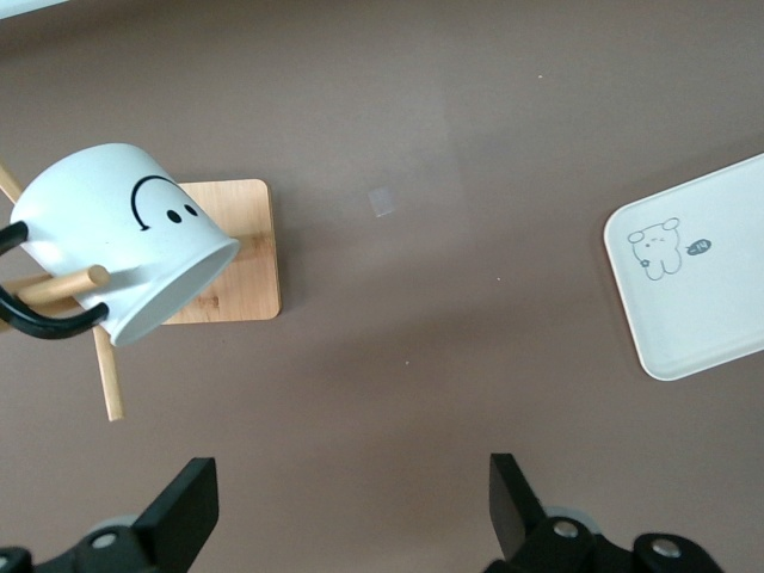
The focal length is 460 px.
| required lateral move for the cup at (104, 208) | left |
| approach-axis distance from fingertips to the cup at (104, 208) (centimetres) | 8.8 |
| gripper line to the cup at (104, 208), vertical (wrist cam) (centimetres) | up 9.9 |
